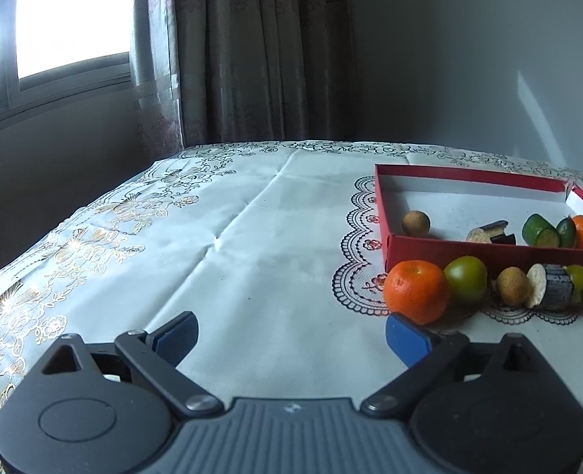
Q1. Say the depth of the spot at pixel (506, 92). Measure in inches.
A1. 32.1

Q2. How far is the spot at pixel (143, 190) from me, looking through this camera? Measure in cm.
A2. 44.2

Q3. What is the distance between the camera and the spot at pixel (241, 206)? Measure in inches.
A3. 14.1

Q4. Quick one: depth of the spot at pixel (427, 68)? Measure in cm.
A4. 98.7

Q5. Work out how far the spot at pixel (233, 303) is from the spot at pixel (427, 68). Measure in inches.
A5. 47.1

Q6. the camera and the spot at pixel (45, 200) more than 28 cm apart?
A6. Yes.

